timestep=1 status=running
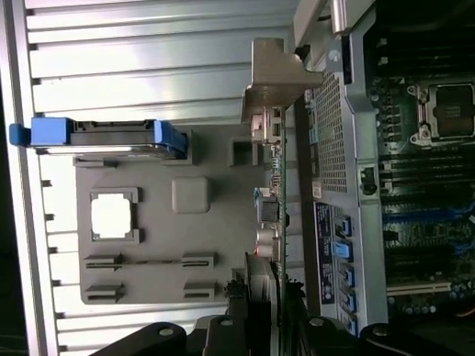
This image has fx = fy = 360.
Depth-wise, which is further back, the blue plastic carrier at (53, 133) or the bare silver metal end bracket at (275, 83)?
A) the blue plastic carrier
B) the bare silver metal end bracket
A) the blue plastic carrier
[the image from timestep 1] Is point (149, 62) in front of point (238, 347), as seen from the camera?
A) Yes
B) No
B) No
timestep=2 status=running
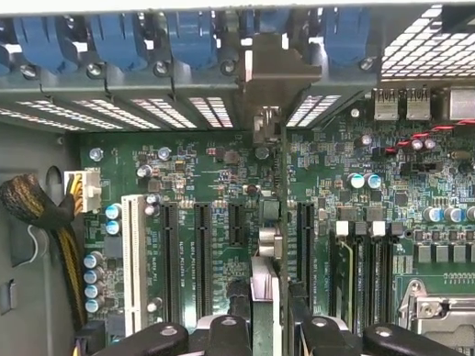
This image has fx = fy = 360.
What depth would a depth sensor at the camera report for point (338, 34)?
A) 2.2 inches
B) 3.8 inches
B) 3.8 inches
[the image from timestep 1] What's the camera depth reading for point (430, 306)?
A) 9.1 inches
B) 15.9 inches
B) 15.9 inches
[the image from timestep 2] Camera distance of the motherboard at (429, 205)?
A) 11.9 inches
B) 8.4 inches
B) 8.4 inches
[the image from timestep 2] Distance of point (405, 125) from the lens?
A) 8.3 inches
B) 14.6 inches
A) 8.3 inches
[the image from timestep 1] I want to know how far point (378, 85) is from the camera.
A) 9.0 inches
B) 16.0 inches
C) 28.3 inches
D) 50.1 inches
B) 16.0 inches
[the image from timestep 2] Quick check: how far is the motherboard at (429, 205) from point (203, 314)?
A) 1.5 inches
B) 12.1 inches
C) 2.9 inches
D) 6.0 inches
D) 6.0 inches
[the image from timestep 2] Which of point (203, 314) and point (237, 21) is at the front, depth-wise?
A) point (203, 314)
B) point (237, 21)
B) point (237, 21)
